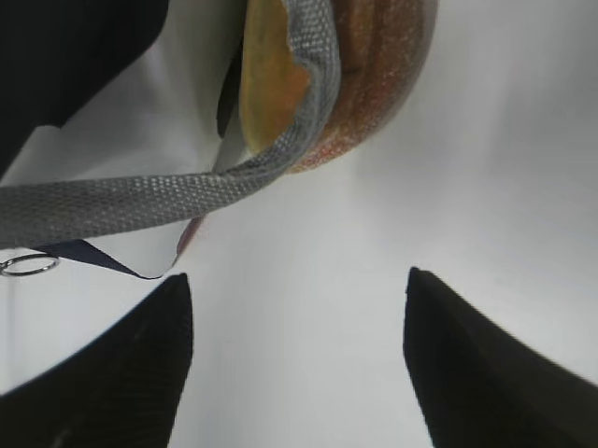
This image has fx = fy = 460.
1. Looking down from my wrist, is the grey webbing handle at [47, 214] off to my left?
yes
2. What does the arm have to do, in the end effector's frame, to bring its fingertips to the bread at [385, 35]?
right 3.3 centimeters / up 6.1 centimeters / forward 7.1 centimeters
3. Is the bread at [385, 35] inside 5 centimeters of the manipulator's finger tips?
no
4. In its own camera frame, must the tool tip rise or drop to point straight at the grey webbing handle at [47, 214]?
up
